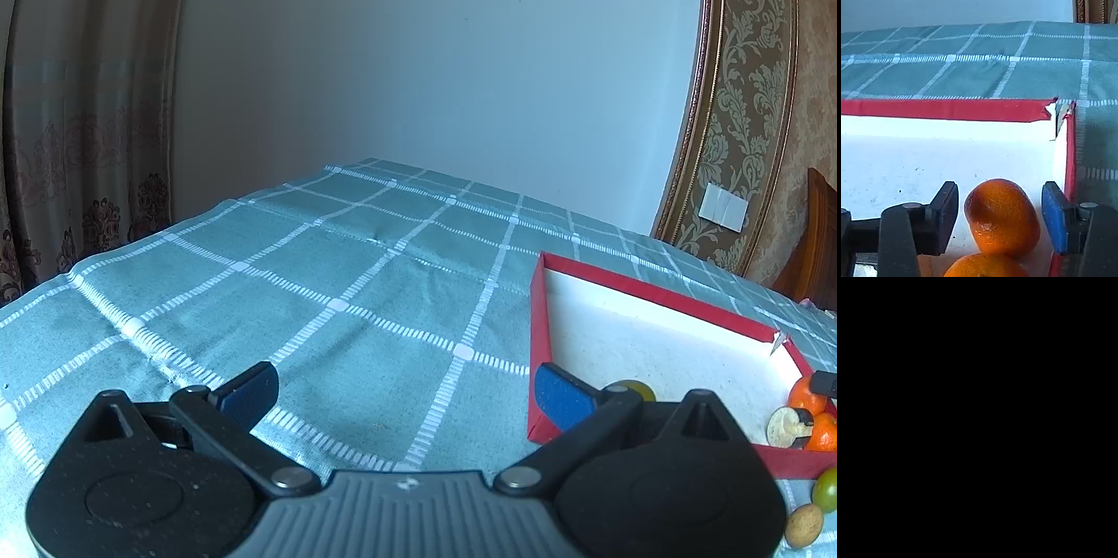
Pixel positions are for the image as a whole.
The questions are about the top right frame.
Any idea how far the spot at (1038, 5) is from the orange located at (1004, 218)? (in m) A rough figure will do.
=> approx. 0.73 metres
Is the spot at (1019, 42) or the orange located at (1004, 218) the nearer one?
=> the orange located at (1004, 218)
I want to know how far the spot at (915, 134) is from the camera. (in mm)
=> approx. 289 millimetres
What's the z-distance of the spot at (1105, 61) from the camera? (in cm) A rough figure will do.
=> approx. 38 centimetres
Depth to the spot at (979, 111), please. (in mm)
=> approx. 273 millimetres
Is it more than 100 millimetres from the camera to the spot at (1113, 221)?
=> no
